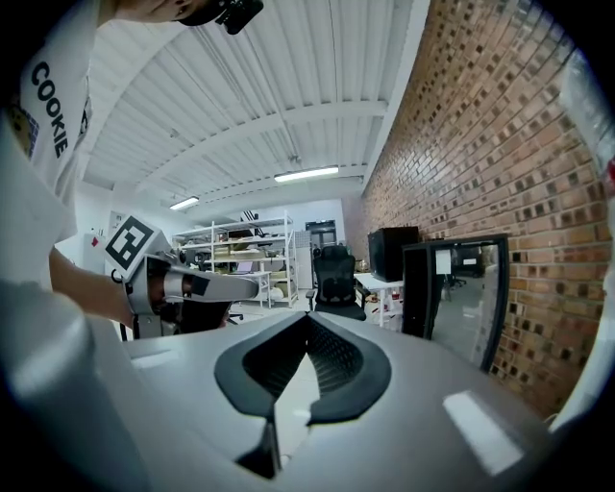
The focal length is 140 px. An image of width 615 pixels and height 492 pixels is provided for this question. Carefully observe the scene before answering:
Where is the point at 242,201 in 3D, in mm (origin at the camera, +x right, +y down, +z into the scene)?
(-1788, -1106, 3650)

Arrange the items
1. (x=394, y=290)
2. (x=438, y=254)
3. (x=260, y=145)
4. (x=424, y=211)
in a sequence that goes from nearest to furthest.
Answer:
(x=438, y=254)
(x=424, y=211)
(x=394, y=290)
(x=260, y=145)

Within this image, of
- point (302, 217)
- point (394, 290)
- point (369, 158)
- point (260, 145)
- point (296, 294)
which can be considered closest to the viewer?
point (394, 290)

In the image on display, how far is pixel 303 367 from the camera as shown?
1.208 metres

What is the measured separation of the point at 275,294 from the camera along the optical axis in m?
2.701

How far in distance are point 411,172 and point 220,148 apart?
276.2 cm

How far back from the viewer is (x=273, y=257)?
9.792 feet

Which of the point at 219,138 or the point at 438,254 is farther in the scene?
the point at 219,138

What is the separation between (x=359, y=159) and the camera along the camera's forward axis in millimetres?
2566

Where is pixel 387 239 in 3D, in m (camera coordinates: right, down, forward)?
(0.672, -0.020, 1.143)

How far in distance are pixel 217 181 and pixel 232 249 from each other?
5.449 feet

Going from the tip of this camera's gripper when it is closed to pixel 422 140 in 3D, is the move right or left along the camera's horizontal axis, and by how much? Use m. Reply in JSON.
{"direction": "right", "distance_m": 0.935}

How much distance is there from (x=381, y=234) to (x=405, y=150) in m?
0.926

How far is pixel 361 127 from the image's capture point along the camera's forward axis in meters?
1.763

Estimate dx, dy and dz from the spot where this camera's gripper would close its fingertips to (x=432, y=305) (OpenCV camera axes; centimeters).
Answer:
(56.0, 22.8, 39.1)

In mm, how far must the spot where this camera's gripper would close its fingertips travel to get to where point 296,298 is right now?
3262

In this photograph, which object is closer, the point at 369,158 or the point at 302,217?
the point at 369,158

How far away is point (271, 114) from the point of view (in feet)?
4.929

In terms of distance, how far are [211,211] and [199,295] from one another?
471.2 cm

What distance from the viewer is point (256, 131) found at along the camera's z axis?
5.152ft

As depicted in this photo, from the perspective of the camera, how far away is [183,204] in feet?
9.345

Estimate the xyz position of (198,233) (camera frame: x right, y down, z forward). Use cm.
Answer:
(-308.4, -25.4, 348.2)

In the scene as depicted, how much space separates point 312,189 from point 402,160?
2292 millimetres

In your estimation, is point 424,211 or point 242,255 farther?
point 242,255

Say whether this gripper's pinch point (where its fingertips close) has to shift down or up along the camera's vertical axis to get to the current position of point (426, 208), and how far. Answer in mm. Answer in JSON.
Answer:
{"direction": "up", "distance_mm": 342}

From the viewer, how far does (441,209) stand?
82.4cm

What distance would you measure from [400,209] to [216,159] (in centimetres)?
310.9
